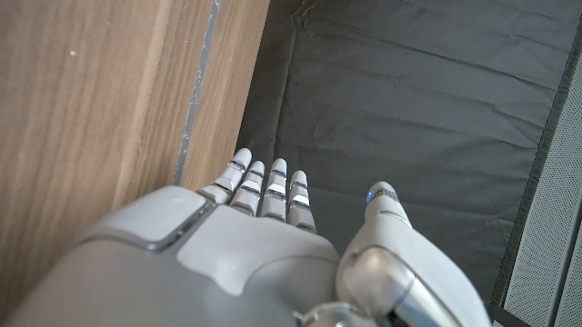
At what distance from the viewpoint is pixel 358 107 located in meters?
0.52

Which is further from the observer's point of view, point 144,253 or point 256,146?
point 256,146

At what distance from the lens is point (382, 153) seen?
0.54 meters

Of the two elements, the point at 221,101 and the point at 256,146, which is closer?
the point at 221,101

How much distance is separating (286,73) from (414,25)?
354 mm

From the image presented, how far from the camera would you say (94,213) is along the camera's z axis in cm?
13.3

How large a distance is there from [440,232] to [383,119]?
343 millimetres

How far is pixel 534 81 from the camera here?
0.57 m

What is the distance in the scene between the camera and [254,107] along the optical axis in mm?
500

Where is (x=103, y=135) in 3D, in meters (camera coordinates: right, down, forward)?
(-0.119, -0.020, 0.126)

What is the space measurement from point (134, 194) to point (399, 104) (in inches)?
22.83

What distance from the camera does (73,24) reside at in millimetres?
96

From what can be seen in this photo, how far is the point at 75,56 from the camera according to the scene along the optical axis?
0.329 ft

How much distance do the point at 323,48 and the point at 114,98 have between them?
0.49 meters

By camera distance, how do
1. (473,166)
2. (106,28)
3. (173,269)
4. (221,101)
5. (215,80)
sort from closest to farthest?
1. (173,269)
2. (106,28)
3. (215,80)
4. (221,101)
5. (473,166)

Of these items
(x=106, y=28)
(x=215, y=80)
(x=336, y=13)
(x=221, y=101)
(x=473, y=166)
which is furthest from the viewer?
(x=473, y=166)

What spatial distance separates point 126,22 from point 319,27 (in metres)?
0.48

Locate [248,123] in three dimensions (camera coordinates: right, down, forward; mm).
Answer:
(-113, -109, 500)

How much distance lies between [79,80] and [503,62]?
0.85 metres

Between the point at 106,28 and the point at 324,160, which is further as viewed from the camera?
the point at 324,160

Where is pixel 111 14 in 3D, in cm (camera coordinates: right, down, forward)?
(-10.2, -8.1, 11.3)

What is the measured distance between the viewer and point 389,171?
54.5 centimetres

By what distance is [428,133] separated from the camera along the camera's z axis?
1.800ft
